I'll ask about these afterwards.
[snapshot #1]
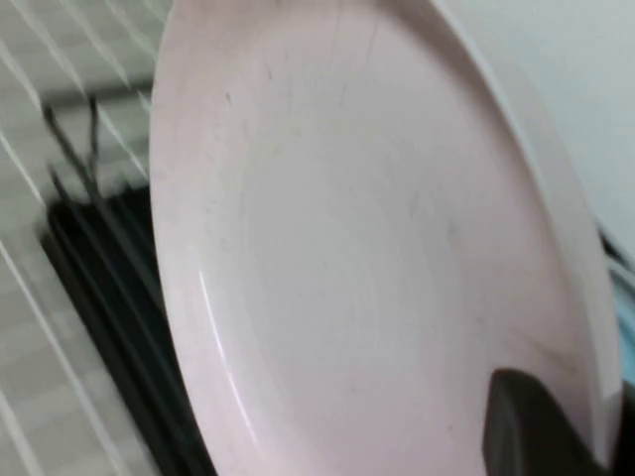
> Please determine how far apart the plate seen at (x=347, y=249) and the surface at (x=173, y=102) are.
Best guess: 8.4 cm.
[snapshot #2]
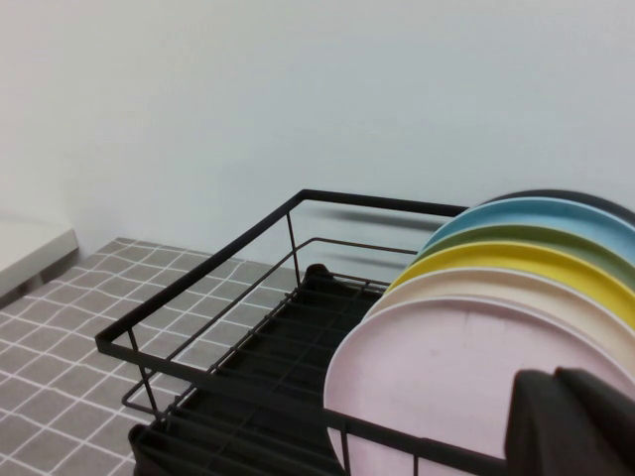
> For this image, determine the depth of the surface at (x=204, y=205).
Somewhere near 75.1 cm.
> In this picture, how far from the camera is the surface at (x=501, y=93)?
It's about 49.6 cm away.
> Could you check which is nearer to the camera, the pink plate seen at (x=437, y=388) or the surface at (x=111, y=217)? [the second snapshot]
That's the pink plate seen at (x=437, y=388).
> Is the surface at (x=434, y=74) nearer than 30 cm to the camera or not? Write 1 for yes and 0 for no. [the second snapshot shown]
0
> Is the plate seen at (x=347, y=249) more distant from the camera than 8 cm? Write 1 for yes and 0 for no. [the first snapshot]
1
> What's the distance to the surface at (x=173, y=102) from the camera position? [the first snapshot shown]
Roughly 21.4 cm.
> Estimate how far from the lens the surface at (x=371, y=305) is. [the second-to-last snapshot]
Approximately 18.2 cm.
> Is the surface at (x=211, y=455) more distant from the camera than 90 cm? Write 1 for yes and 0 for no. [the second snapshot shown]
0
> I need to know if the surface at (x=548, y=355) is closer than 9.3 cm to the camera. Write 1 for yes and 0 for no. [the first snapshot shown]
0
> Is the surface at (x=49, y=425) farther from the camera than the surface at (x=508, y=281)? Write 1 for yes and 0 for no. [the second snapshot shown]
1
